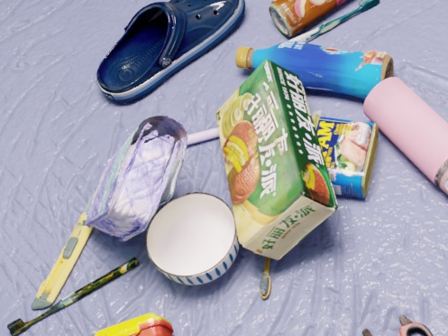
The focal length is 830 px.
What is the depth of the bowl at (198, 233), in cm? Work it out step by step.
Opposite edges: (146, 246), (239, 246)
True span ≈ 11.7 cm
Apparent span = 239 - 146 = 93 px
Distance = focal length × true span / apparent span = 830 × 11.7 / 93 = 104.4 cm
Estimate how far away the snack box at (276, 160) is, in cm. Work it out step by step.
Opposite edges: (247, 77), (295, 245)
True span ≈ 21.8 cm
Apparent span = √((295 - 247)² + (245 - 77)²) = 175 px
Distance = focal length × true span / apparent span = 830 × 21.8 / 175 = 103.4 cm
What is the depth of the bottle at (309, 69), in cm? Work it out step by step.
Opposite edges: (236, 55), (393, 74)
True span ≈ 21.8 cm
Apparent span = √((393 - 236)² + (74 - 55)²) = 158 px
Distance = focal length × true span / apparent span = 830 × 21.8 / 158 = 114.5 cm
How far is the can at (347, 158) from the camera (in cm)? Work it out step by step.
Opposite edges: (346, 120), (346, 197)
True span ≈ 10.0 cm
Apparent span = 197 - 120 = 77 px
Distance = focal length × true span / apparent span = 830 × 10.0 / 77 = 107.8 cm
